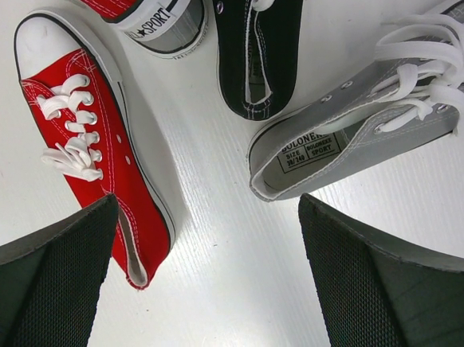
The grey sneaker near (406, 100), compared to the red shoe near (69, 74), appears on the right side in the image.
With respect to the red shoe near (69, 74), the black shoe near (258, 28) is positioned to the right in the frame.
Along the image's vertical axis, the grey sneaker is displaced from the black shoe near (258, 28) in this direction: down.
